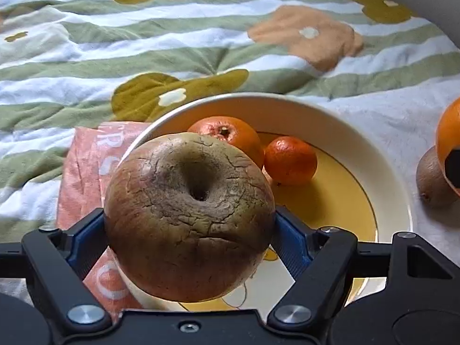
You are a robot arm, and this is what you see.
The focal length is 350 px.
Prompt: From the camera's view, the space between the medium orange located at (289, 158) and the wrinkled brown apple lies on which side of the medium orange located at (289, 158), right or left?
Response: left

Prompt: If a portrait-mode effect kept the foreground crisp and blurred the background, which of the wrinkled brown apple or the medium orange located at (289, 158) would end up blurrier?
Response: the medium orange

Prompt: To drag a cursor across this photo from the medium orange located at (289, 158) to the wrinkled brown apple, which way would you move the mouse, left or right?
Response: left

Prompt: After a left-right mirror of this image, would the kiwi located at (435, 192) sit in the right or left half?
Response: left

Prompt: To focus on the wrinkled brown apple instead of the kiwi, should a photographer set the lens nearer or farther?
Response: nearer

